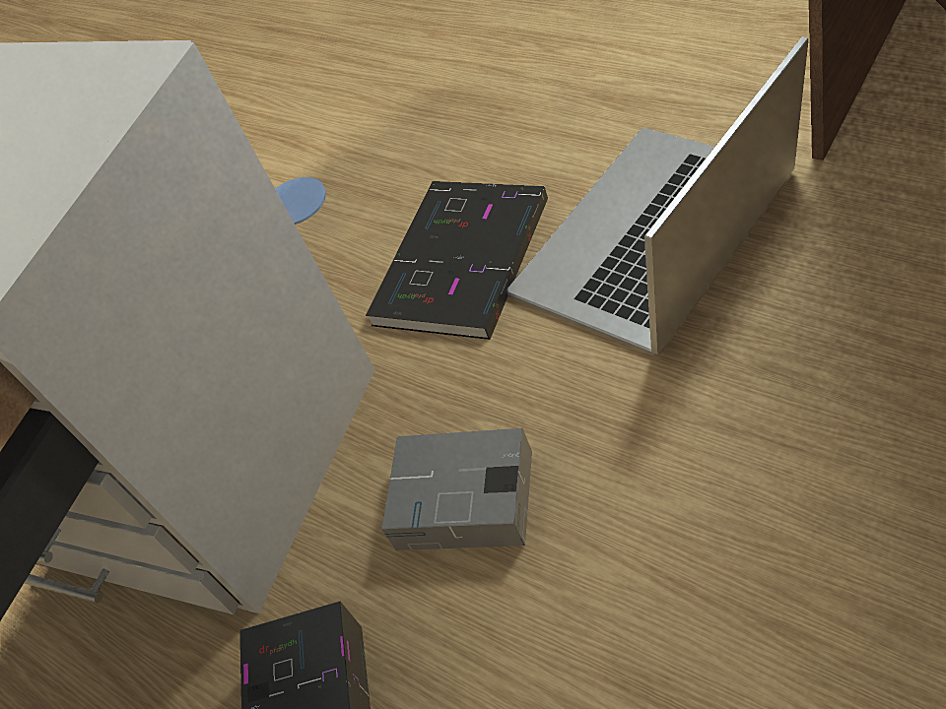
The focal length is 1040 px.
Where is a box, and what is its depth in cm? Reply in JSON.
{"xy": [458, 490], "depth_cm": 104.9}
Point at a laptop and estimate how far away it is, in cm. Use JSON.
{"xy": [687, 236], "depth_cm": 105.5}
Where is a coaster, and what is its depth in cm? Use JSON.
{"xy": [302, 197], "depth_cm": 147.8}
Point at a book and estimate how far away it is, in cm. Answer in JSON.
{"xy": [458, 259], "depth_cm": 129.2}
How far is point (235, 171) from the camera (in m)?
0.96
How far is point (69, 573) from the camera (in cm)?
117.6
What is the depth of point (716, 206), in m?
1.09
